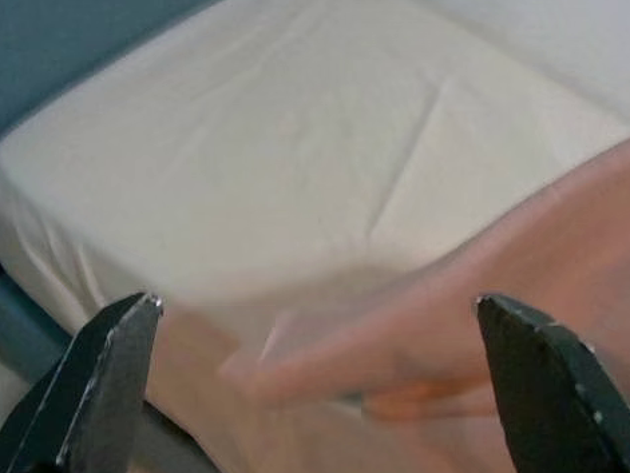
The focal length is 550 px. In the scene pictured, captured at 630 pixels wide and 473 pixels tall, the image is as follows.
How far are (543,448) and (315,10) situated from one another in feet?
2.988

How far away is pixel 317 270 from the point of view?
54.7 cm

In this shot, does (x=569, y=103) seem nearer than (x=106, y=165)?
No

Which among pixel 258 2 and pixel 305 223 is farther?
pixel 258 2

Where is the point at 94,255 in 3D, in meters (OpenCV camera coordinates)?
(-0.219, 0.019, 0.526)

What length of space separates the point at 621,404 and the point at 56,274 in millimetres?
580

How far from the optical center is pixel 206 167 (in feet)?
2.017

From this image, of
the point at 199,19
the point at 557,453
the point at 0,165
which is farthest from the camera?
the point at 199,19

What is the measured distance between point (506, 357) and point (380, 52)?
88.0 cm

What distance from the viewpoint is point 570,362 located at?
8.5 centimetres

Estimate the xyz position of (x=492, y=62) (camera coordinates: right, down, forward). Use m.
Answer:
(0.321, -0.317, 0.998)

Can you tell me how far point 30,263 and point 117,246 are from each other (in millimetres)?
129

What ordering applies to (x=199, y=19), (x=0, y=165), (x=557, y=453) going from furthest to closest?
(x=199, y=19) > (x=0, y=165) > (x=557, y=453)

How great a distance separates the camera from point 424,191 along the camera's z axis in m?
0.686

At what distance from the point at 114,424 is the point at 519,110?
91.6 cm

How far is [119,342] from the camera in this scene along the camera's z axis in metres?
0.087

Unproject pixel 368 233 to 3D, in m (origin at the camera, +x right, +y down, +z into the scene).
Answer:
(0.058, -0.004, 0.605)

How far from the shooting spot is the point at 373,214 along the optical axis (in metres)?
0.629

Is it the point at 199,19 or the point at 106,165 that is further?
the point at 199,19

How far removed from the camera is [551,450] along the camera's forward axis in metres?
0.086

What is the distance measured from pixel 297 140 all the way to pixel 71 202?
0.953 feet

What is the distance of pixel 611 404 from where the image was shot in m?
0.078

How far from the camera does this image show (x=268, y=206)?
23.44 inches
